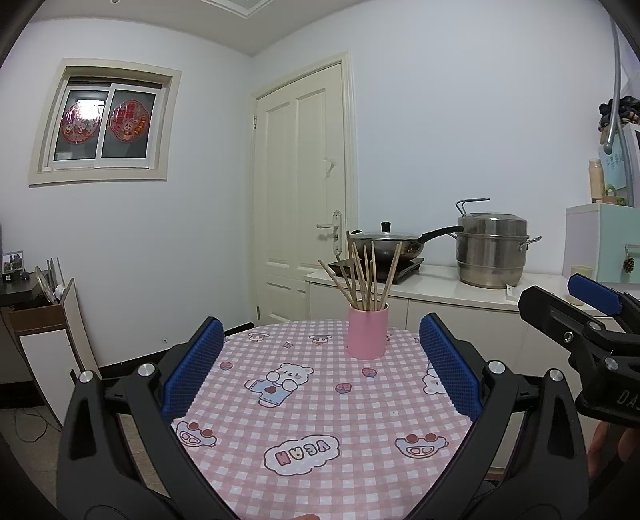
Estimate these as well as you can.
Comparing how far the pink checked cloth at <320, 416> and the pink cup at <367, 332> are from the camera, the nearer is the pink checked cloth.
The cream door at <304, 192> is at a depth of 60 inches.
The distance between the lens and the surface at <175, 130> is 53 inches.
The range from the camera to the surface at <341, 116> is 51 inches.
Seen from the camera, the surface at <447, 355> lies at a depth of 3 inches.
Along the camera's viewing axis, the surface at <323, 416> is 12 inches out.
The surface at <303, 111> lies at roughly 58 inches from the camera.
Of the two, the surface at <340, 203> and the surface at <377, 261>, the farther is the surface at <340, 203>.
